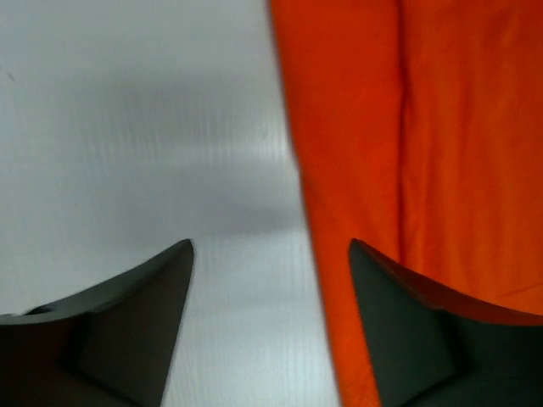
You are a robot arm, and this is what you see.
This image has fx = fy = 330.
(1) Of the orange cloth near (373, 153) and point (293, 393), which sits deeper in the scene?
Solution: point (293, 393)
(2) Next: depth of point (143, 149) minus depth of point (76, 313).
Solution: 12.0 centimeters
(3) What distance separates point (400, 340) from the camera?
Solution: 9.1 centimeters
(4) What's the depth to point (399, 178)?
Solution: 20.6 centimeters
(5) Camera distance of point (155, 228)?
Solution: 19.9 centimeters
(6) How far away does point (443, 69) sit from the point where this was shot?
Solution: 19.5 centimeters
